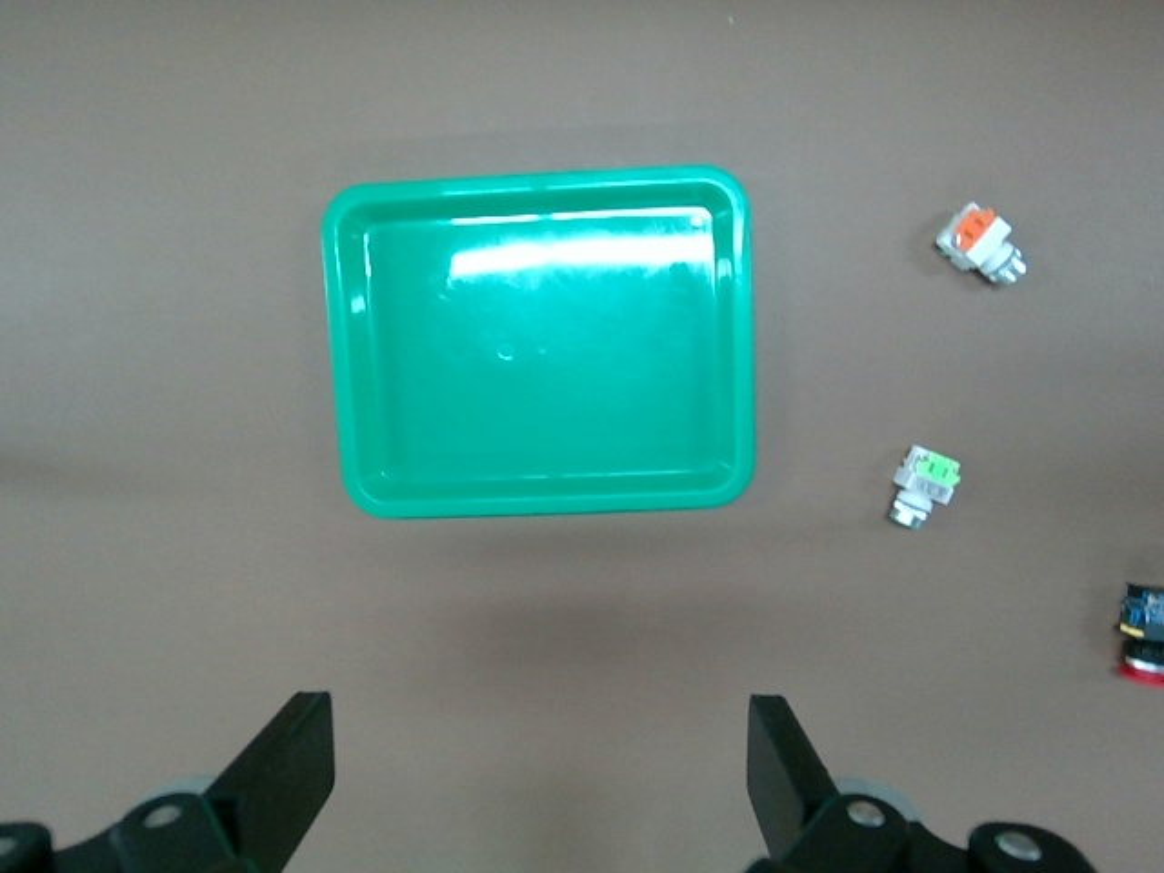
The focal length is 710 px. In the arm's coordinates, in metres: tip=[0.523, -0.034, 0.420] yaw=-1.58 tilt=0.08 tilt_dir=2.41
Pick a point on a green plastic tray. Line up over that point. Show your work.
Green plastic tray: pixel (542, 331)
Going straight down, the gripper lands at: (602, 443)
Gap right in the picture ≈ -0.047 m
Gap up in the picture ≈ 0.093 m
Picture right, in the arm's axes = (cos(yaw), sin(yaw)) = (cos(-1.58), sin(-1.58)) = (-0.009, -1.000)
Picture up, in the arm's axes = (-sin(yaw), cos(yaw)) = (1.000, -0.009)
Move = gap right × picture right + gap up × picture up = -0.047 × (-0.009, -1.000) + 0.093 × (1.000, -0.009) = (0.093, 0.046) m
Goal = tip + move = (0.523, -0.034) + (0.093, 0.046) = (0.616, 0.012) m
Length of the move = √(0.093² + 0.046²) = 0.104 m
Lined up before moving (within 0.02 m)? 0.104 ≥ 0.02, so no
